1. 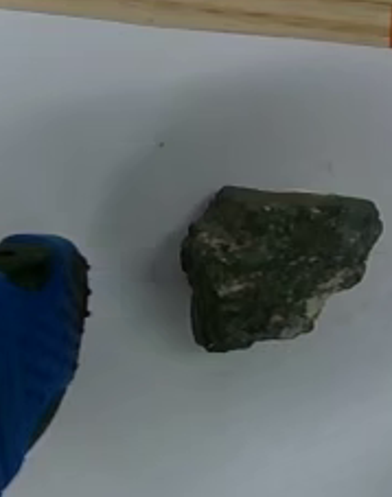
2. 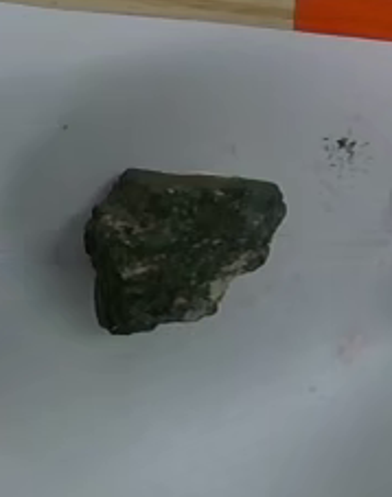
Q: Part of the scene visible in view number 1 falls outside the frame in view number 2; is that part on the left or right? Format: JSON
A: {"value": "left"}
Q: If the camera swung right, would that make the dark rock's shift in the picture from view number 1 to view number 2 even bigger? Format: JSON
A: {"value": "yes"}
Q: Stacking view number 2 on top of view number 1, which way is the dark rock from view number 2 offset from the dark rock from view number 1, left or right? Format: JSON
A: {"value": "left"}
